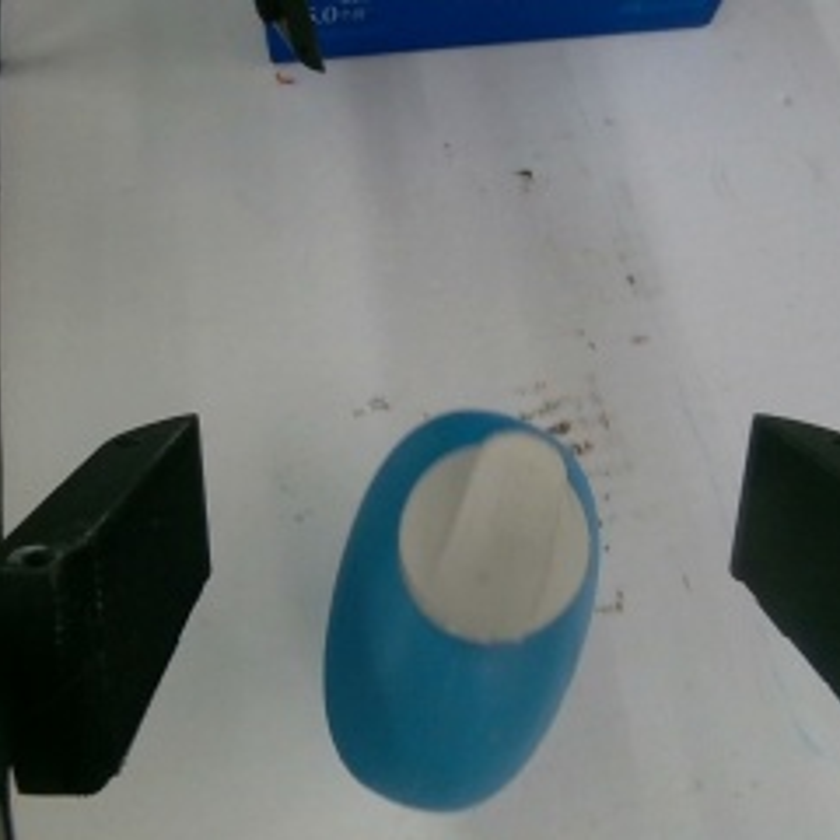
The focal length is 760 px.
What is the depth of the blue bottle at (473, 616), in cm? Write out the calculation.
Real size ~ 4.9 cm
Opposite edges: (342, 573), (578, 651)
Size in the image = sqrt((578 - 342)**2 + (651 - 573)**2) = 249 px
Depth = focal length * real size / size in the image = 760 * 4.9 / 249 = 15.0 cm
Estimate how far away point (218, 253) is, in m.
0.359
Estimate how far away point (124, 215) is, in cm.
36.3
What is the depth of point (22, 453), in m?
0.324
